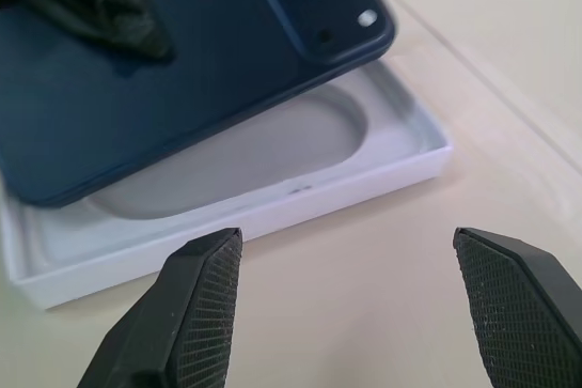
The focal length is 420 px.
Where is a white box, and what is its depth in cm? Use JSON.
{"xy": [356, 139], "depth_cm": 21.4}
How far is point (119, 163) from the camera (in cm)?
15.2
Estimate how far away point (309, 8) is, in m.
0.16
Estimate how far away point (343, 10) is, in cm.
16.2
